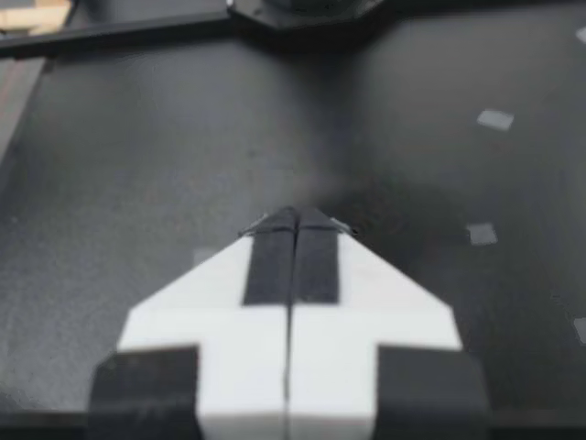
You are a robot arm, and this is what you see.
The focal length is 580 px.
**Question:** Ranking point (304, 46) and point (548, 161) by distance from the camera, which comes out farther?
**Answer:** Point (304, 46).

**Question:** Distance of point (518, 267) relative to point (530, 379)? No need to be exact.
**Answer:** 9 cm.

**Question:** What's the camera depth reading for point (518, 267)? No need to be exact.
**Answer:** 43 cm.

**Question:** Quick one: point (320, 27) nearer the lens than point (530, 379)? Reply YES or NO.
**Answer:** NO.

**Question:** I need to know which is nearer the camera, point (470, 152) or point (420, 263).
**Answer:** Point (420, 263).

